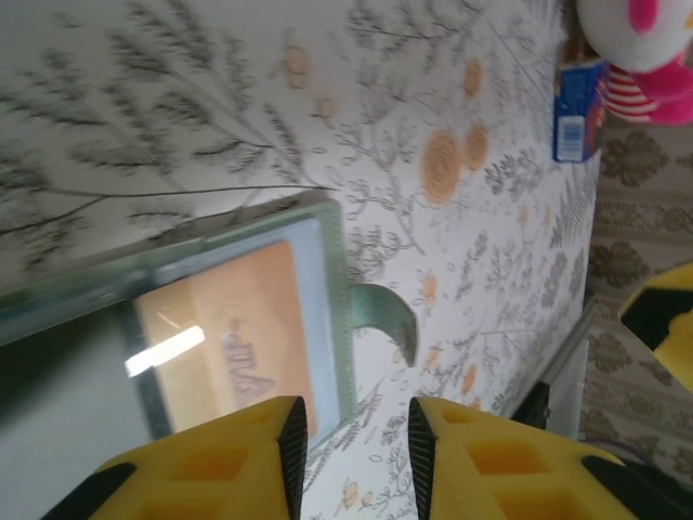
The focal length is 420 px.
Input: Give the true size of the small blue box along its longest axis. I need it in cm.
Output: 7.6 centimetres
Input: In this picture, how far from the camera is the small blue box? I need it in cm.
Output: 32.5 centimetres
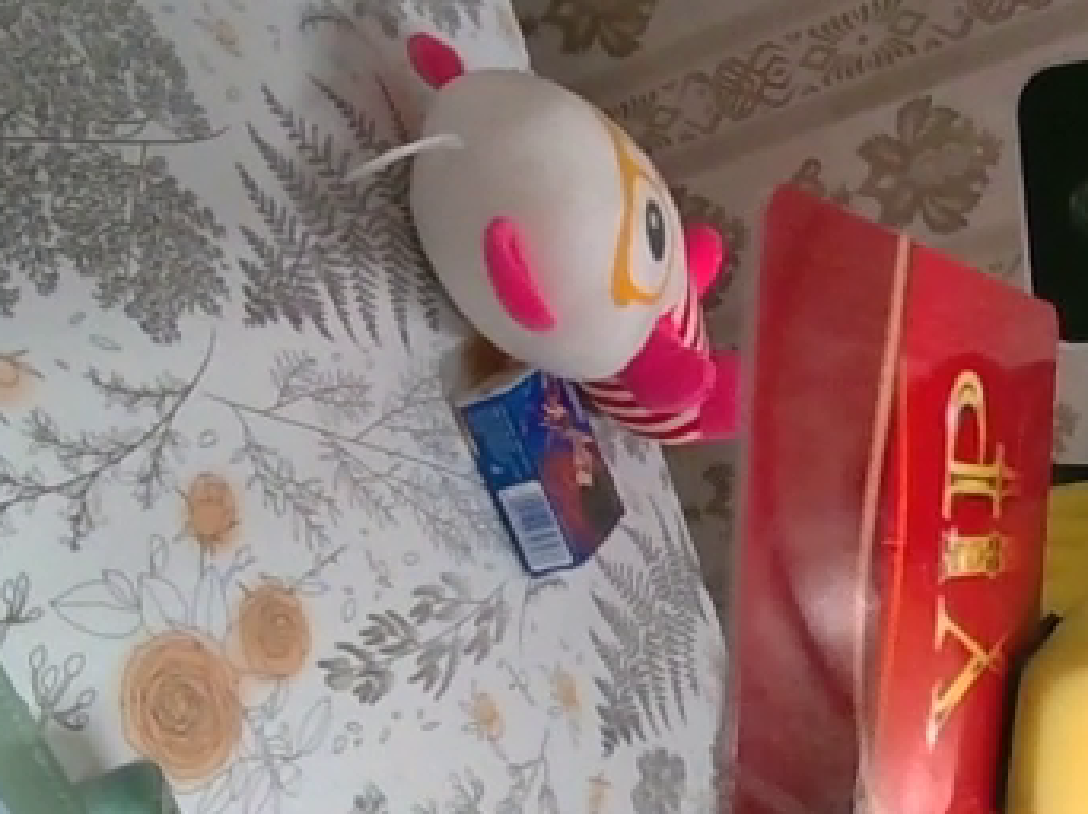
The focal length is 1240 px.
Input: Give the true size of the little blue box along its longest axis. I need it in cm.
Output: 7.5 centimetres
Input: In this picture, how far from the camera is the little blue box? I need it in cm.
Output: 46.9 centimetres
